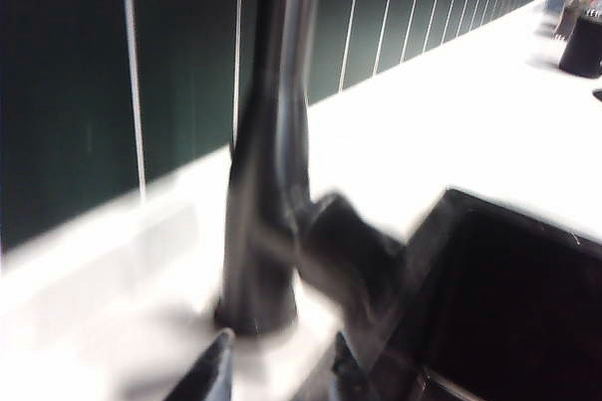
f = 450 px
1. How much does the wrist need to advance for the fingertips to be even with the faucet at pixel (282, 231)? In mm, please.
105 mm
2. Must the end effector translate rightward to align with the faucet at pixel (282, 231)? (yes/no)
no
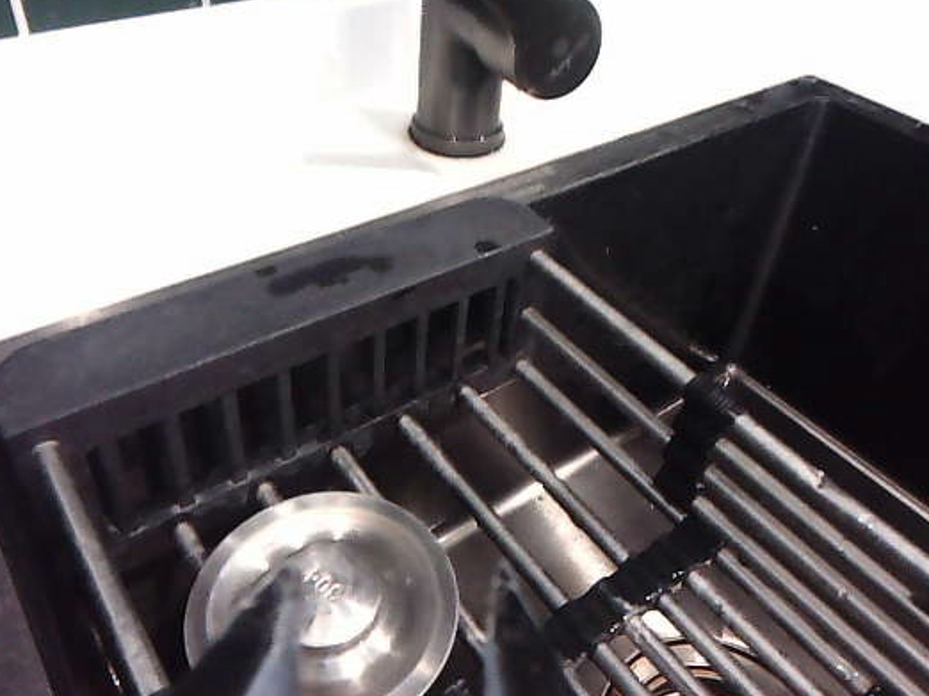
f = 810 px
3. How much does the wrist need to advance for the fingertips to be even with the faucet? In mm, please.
256 mm
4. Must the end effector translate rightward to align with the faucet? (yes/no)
yes
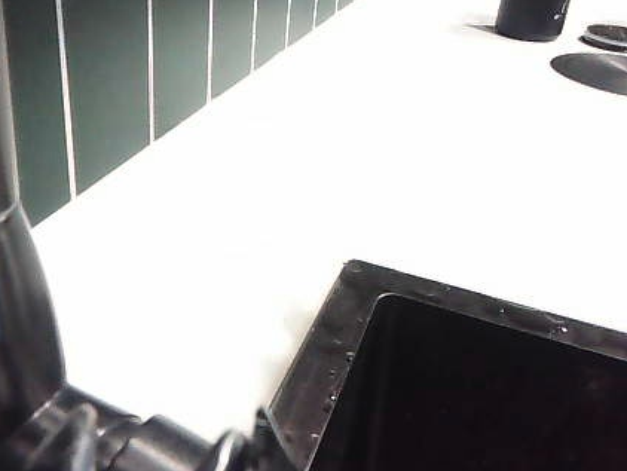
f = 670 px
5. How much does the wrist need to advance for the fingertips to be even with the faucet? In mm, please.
46 mm
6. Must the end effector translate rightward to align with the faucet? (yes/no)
no
